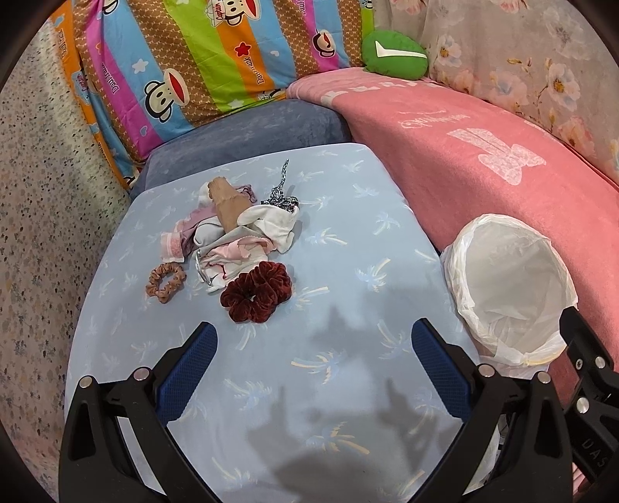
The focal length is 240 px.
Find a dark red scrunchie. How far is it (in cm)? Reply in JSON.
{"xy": [255, 291], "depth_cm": 27.3}
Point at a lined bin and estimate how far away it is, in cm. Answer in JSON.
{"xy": [507, 286], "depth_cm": 35.8}
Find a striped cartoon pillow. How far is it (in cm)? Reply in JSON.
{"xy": [217, 65], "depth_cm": 65.2}
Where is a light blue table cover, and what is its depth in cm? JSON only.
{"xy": [348, 247], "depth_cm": 32.3}
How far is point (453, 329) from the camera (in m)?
0.228
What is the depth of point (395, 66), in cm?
85.3
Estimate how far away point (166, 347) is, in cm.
25.4
